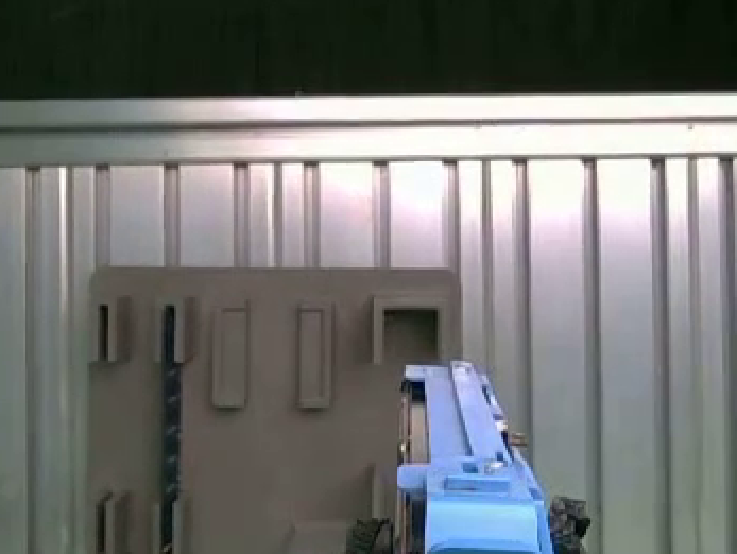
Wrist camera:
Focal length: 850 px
Q1. distance camera the spot at pixel <69, 119>
(Unit: millimeters)
A1. The depth is 479 millimetres.

Q2. Along the viewing direction, how far away is the spot at pixel <449, 139> (millimeters)?
A2. Around 474 millimetres.

Q3. Measured from the camera, is the spot at pixel <332, 296> farther than the spot at pixel <491, 73>? Answer yes or no.
A3. No

Q4. Looking at this photo, what's the depth of the spot at pixel <317, 185> (millimeters)?
A4. It's roughly 478 millimetres from the lens.

Q5. What's the depth to the spot at pixel <619, 544> (millimeters)?
A5. It's about 484 millimetres away.

